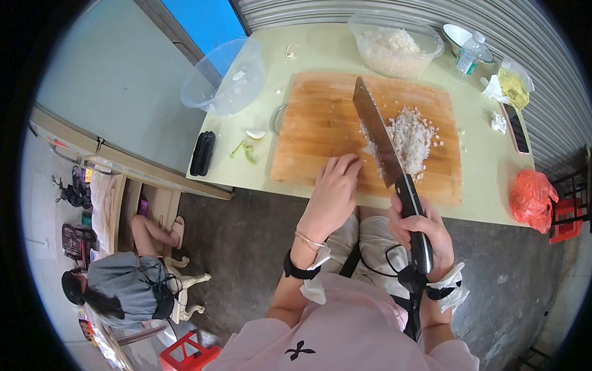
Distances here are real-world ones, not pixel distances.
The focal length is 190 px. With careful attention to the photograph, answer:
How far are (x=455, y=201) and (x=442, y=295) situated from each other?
177 millimetres

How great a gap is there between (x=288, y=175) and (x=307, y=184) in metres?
0.04

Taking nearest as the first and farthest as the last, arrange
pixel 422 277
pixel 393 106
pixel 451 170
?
pixel 422 277
pixel 451 170
pixel 393 106

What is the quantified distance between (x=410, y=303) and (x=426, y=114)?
18.43 inches

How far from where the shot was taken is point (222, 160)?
42.2cm

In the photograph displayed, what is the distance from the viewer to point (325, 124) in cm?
36.0

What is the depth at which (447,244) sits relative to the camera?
0.17 m

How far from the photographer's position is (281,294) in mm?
291

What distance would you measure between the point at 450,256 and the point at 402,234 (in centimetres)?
8.5

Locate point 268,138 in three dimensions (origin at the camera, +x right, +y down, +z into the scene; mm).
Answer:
(-61, -102, 404)

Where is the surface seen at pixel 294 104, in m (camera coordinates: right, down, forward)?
(-0.005, -0.174, 0.387)

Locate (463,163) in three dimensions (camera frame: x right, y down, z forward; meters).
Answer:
(0.343, -0.050, 0.279)

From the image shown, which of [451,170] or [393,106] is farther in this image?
[393,106]

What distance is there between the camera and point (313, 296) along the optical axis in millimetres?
264

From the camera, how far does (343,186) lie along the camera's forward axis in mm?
261

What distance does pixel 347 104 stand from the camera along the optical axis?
0.36 m

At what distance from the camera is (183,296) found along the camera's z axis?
2.848ft

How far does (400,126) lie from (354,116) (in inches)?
3.63

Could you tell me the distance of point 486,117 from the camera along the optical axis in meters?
0.28

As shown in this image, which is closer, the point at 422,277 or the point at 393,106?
the point at 422,277

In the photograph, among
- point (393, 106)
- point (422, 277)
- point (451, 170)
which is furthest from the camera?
point (393, 106)

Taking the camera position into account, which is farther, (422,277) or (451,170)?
(451,170)

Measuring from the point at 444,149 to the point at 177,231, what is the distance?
1626 mm
